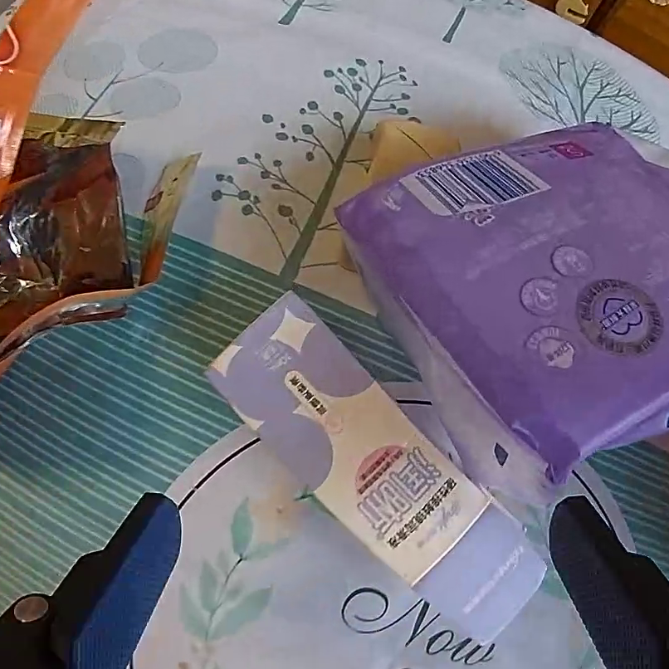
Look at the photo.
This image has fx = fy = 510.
the small lilac-and-white carton vs the purple tissue pack at 571,288, which is further away Answer: small lilac-and-white carton
Before I do anything, I need to know how wide the small lilac-and-white carton is. I need it in millimetres. Digits only. Answer: 33
